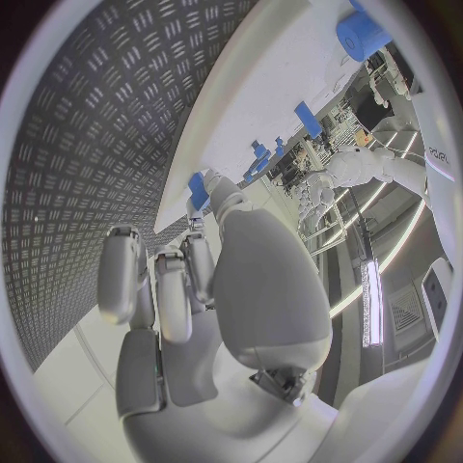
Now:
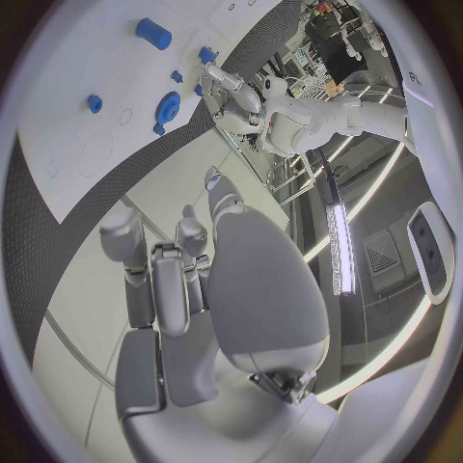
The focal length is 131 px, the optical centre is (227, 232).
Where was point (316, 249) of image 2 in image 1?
[342, 304]
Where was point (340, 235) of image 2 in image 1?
[372, 290]
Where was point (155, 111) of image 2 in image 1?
[251, 162]
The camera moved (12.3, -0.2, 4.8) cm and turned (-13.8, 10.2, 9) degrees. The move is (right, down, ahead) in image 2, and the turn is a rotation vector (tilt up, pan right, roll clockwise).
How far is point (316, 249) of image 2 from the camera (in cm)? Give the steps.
Match in image 1: (342, 304)
Lens distortion: too large to triangulate
Depth ≈ 139.7 cm
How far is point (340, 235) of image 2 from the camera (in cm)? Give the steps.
Match in image 1: (372, 290)
Lens distortion: too large to triangulate
Depth ≈ 52.0 cm
